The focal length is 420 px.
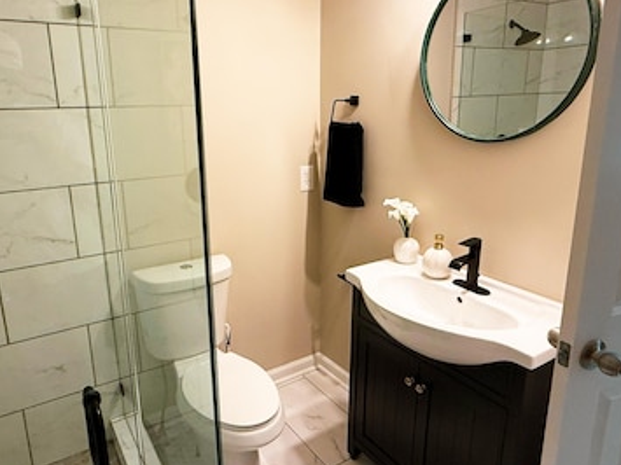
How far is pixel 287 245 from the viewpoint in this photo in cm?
226

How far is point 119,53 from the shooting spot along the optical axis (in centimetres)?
122

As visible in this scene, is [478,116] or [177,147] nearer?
[177,147]

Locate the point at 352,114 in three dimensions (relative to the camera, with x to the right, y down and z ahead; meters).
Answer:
(0.19, -0.57, 2.05)

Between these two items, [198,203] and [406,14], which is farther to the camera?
[406,14]

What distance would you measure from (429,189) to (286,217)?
756 mm

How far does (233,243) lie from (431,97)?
1090 millimetres

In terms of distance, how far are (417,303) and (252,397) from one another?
0.71 metres

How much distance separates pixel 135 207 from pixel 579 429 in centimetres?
133

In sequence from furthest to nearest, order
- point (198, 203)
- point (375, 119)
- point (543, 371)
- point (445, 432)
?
point (375, 119) → point (445, 432) → point (543, 371) → point (198, 203)

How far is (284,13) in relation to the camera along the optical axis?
1.96 metres

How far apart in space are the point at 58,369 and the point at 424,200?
5.29 ft

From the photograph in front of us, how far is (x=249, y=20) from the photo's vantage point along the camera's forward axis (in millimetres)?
1860

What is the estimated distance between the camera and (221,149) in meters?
1.92

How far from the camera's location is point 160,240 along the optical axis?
125 cm

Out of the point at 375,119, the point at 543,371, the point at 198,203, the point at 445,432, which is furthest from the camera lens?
the point at 375,119

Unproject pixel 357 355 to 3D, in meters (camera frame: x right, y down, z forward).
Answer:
(0.18, 0.50, 1.79)

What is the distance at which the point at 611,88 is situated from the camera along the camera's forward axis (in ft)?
2.75

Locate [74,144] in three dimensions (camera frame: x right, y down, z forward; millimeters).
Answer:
(-866, -324, 1447)

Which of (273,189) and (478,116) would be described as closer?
(478,116)

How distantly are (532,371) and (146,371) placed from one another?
4.00 ft

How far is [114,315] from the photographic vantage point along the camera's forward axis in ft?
5.46

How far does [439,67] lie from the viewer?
165 cm
